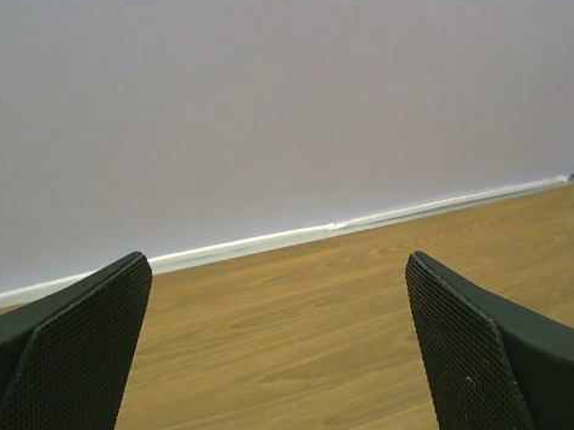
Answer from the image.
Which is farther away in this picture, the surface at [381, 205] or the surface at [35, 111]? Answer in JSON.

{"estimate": "surface at [381, 205]"}

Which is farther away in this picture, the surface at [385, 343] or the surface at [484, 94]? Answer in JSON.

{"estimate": "surface at [484, 94]"}

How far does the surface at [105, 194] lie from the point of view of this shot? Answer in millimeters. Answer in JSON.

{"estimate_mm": 652}

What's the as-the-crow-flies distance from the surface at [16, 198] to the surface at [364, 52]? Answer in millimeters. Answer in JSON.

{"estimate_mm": 514}

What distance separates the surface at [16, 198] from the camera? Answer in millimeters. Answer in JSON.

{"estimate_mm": 614}

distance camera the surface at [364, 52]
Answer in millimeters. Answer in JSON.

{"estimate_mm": 673}

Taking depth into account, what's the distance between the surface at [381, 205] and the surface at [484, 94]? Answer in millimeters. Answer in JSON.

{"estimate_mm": 254}

